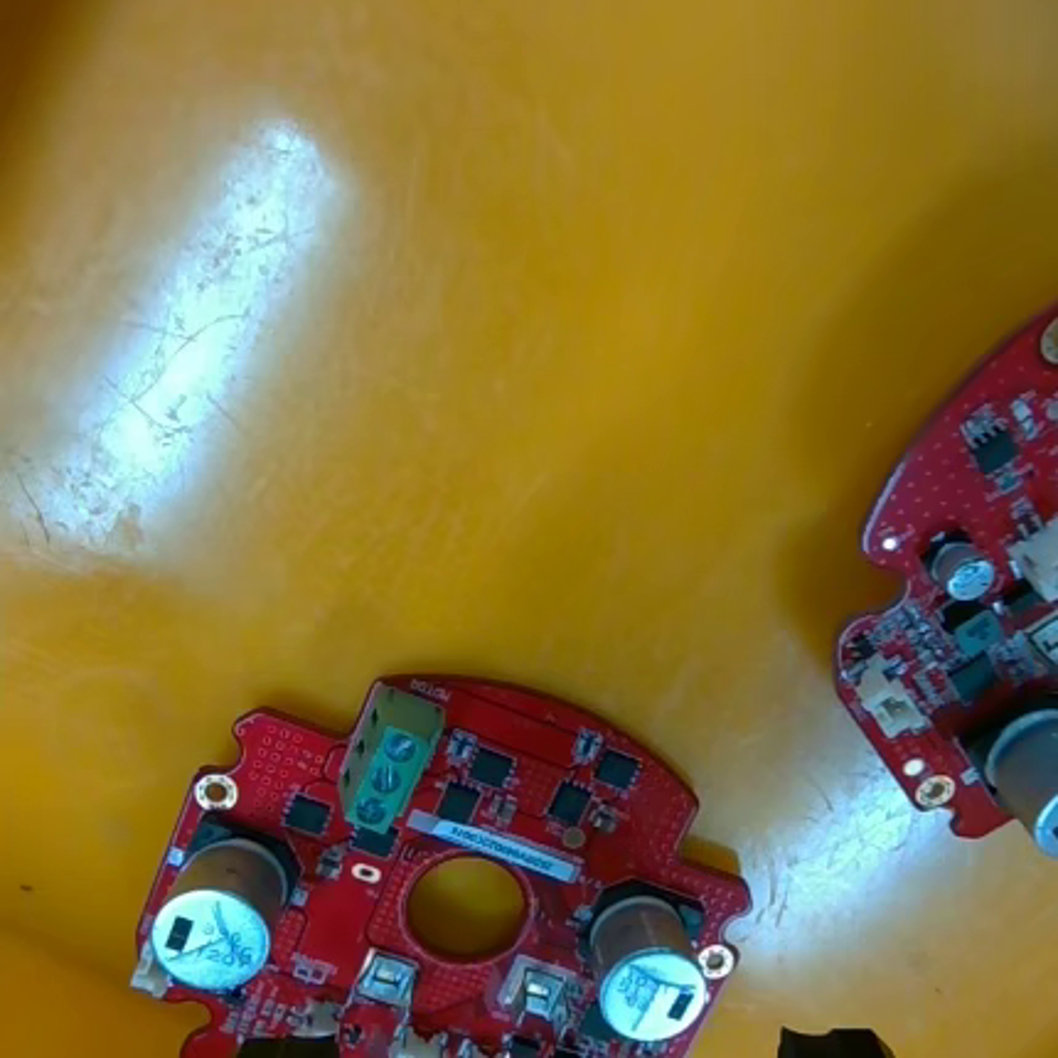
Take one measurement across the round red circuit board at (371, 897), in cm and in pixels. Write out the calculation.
Real size ≈ 9.3 cm
Endpoints: (182, 810), (692, 1044)
Apparent size = √((692 - 182)² + (1044 - 810)²) = 561 px
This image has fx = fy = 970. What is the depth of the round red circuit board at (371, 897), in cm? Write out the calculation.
Distance = focal length × real size / apparent size = 970 × 9.3 / 561 = 16.1 cm
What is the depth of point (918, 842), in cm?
16.0
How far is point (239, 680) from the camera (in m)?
0.144
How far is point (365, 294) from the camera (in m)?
0.123
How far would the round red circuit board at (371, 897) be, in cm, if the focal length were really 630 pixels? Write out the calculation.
Distance = focal length × real size / apparent size = 630 × 9.3 / 561 = 10.4 cm
